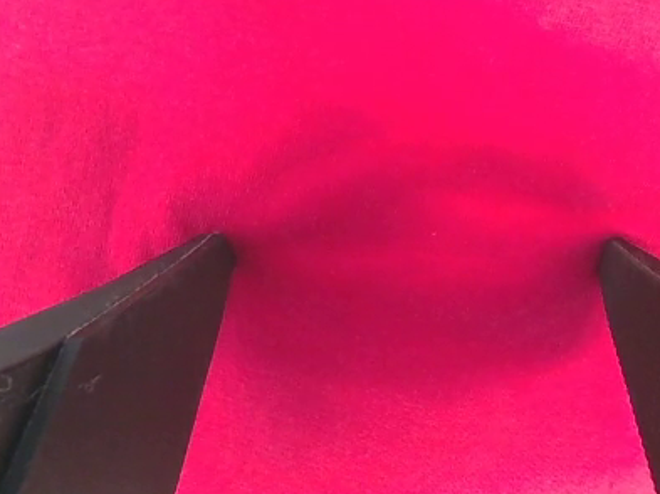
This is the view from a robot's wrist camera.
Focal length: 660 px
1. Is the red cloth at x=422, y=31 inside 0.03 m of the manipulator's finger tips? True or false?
False
